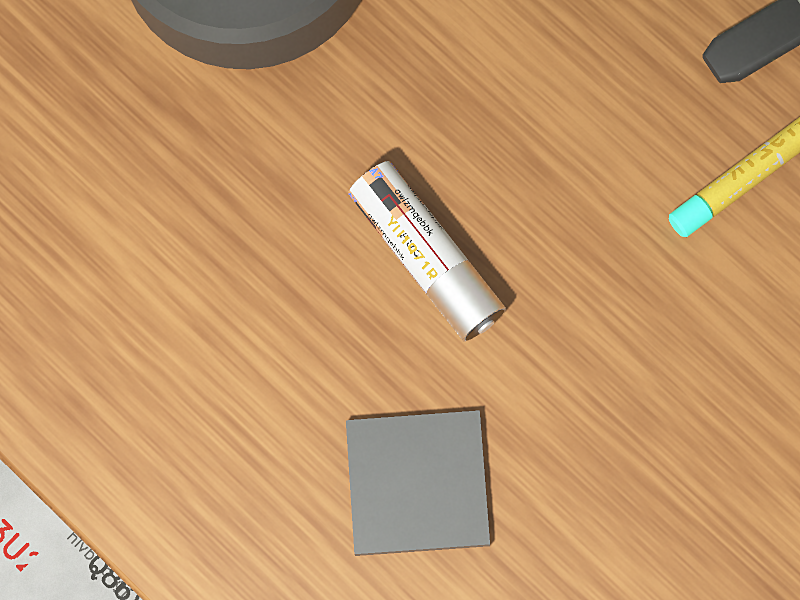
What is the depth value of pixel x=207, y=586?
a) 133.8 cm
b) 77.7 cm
b
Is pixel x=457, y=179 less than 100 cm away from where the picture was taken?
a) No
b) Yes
b
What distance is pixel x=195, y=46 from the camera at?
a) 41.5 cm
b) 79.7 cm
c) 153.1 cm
b
